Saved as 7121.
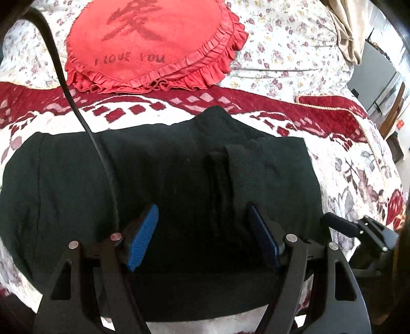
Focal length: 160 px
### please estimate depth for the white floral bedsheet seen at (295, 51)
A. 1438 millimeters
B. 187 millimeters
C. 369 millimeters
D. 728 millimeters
C

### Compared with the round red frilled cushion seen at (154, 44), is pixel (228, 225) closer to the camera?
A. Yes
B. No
A

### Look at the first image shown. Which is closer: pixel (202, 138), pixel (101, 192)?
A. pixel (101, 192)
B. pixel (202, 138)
A

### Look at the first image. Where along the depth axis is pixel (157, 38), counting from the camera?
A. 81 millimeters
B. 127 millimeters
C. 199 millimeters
C

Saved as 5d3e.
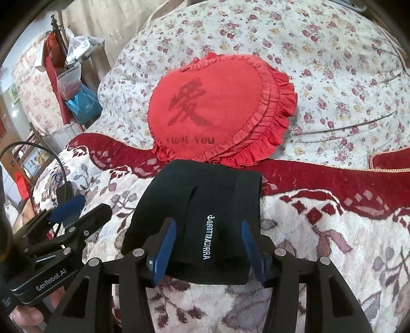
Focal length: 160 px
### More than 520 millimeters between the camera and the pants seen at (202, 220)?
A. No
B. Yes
A

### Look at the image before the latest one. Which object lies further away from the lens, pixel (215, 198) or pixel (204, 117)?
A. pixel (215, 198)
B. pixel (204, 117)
B

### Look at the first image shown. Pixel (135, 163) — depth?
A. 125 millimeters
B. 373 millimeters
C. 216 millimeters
A

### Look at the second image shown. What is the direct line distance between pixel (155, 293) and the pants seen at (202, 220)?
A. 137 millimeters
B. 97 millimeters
A

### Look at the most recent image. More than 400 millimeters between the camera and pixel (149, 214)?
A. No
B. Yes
A

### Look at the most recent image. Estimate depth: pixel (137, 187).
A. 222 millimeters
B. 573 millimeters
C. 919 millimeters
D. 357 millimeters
D

